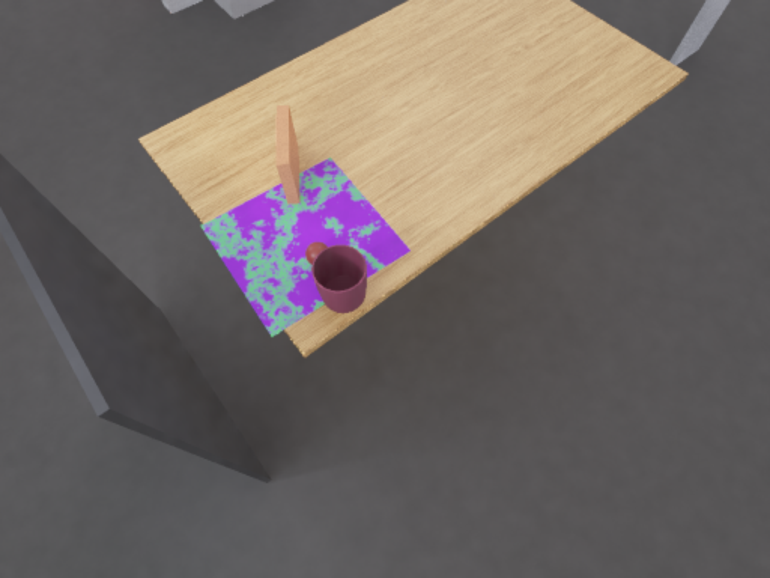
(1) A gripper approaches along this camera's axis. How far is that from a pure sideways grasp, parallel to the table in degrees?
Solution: 63
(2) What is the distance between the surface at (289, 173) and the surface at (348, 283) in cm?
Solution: 33.2
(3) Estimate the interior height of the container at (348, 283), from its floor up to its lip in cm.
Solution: 13.4
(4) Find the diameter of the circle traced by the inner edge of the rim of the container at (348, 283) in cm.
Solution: 12.3
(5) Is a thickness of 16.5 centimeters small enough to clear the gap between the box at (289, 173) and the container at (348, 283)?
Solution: Yes
